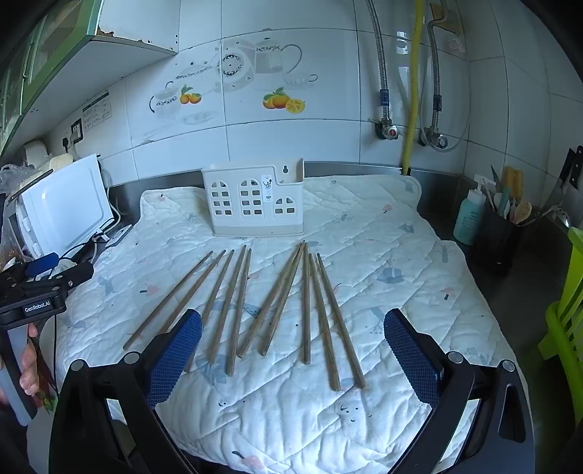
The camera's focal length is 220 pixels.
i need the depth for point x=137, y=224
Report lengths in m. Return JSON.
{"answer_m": 0.547}

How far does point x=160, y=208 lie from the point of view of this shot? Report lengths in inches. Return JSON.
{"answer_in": 22.7}

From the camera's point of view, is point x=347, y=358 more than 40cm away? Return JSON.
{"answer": false}

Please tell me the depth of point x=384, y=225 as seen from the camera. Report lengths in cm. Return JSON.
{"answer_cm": 46.8}

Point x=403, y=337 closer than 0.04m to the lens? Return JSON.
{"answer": false}

